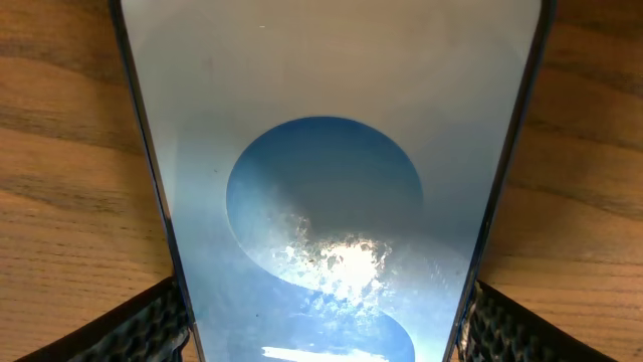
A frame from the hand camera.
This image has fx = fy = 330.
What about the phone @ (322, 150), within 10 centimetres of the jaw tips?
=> yes
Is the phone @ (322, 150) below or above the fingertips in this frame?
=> above
